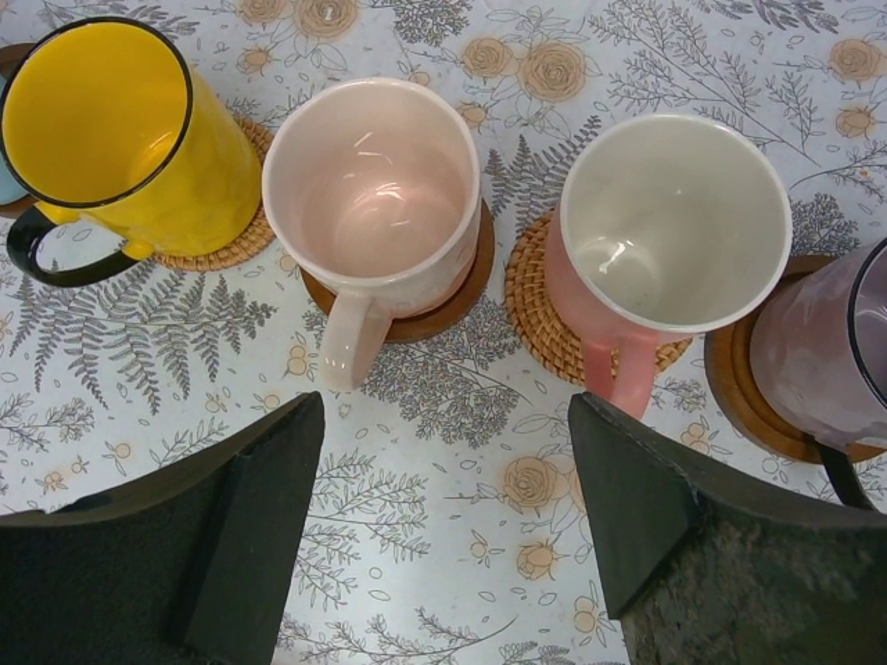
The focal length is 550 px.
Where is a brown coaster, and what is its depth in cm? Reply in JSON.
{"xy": [543, 333], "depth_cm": 29.1}
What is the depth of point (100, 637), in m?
0.06
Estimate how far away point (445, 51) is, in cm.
32.7
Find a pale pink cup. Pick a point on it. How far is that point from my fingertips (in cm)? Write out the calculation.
Where the fingertips would meet: pixel (445, 406), depth ≈ 14.9 cm
Pale pink cup: pixel (670, 236), depth ≈ 26.5 cm
Forward = object depth − fingertip depth = 26.5 − 14.9 = 11.6 cm
Right of the fingertips ≈ 10.9 cm
Down from the fingertips ≈ -6.9 cm
Total distance = √(forward² + right² + down²) = √(11.6² + 10.9² + (-6.9)²) = 17.3 cm
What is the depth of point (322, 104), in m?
0.22
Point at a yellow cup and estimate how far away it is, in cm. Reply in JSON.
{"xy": [121, 139], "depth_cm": 28.5}
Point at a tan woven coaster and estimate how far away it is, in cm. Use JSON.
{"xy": [257, 236], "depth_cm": 30.6}
